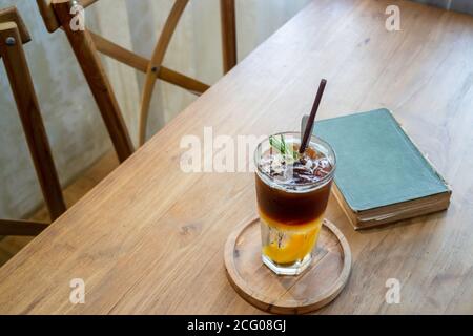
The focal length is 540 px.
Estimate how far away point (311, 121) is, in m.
0.629
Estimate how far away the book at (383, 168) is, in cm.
78.4
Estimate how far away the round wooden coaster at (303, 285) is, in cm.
69.0
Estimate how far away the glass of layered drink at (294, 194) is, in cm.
66.1
